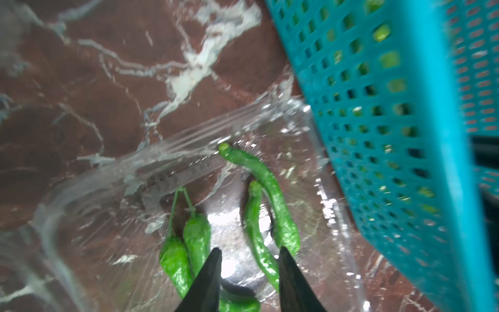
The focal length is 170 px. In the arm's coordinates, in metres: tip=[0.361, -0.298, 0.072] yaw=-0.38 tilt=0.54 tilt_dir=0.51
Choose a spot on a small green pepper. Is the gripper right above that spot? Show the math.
Small green pepper: pixel (174, 259)
Going straight down, the gripper lands at: (226, 216)
Gap right in the image ≈ -0.040 m
Gap up in the image ≈ -0.013 m
Image right, in the arm's axes = (cos(yaw), sin(yaw)) = (cos(-0.38), sin(-0.38)) = (0.929, -0.371)
Image up, in the arm's axes = (-sin(yaw), cos(yaw)) = (0.371, 0.929)
Move = gap right * image right + gap up * image up = -0.040 * (0.929, -0.371) + (-0.013) * (0.371, 0.929) = (-0.042, 0.003) m
New position = tip + move = (0.361, -0.298) + (-0.042, 0.003) = (0.319, -0.295) m
Distance to move = sqrt((-0.042)^2 + 0.003^2) = 0.042 m
Lined up (within 0.02 m)? 0.042 >= 0.02, so no
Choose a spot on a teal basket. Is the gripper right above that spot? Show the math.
Teal basket: pixel (382, 82)
Going straight down, the gripper lands at: (226, 216)
Gap right in the image ≈ 0.054 m
Gap up in the image ≈ 0.082 m
Image right, in the arm's axes = (cos(yaw), sin(yaw)) = (cos(-0.38), sin(-0.38)) = (0.929, -0.371)
Image up, in the arm's axes = (-sin(yaw), cos(yaw)) = (0.371, 0.929)
Move = gap right * image right + gap up * image up = 0.054 * (0.929, -0.371) + 0.082 * (0.371, 0.929) = (0.081, 0.056) m
New position = tip + move = (0.361, -0.298) + (0.081, 0.056) = (0.442, -0.242) m
Distance to move = sqrt(0.081^2 + 0.056^2) = 0.098 m
Lined up (within 0.02 m)? 0.098 >= 0.02, so no
